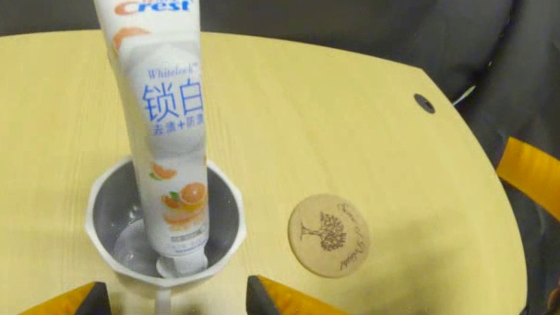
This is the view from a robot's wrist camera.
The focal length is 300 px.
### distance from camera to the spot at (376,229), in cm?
32.0cm

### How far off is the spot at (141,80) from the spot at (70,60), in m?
0.315m

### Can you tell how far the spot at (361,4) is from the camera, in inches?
22.3in

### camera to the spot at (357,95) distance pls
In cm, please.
47.2cm

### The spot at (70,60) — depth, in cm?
29.1cm

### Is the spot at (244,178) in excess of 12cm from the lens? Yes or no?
yes

